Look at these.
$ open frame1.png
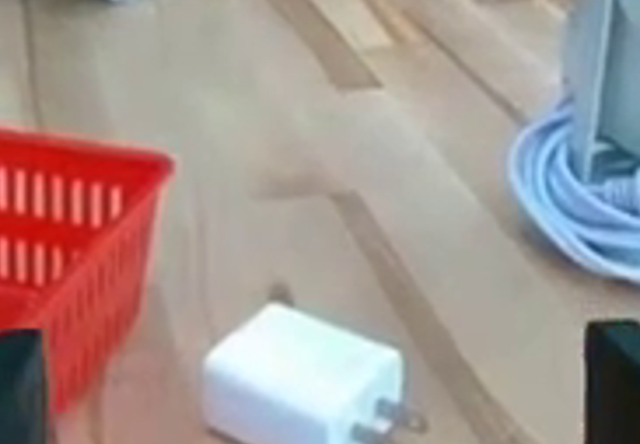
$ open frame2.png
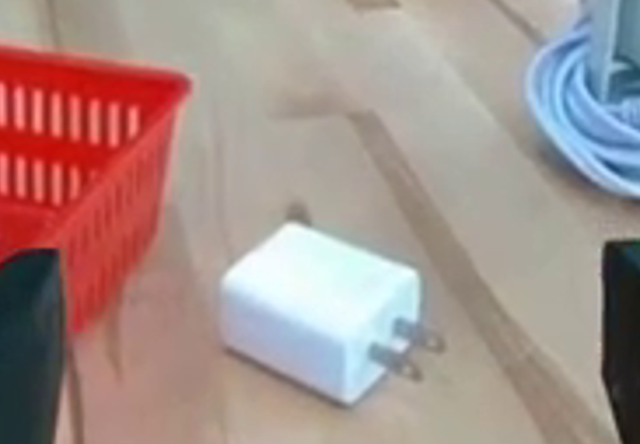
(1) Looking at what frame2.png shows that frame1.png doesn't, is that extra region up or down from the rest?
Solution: Down
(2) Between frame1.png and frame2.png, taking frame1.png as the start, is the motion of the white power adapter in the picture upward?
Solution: Yes
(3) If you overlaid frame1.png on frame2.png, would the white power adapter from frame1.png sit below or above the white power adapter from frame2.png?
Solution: Below
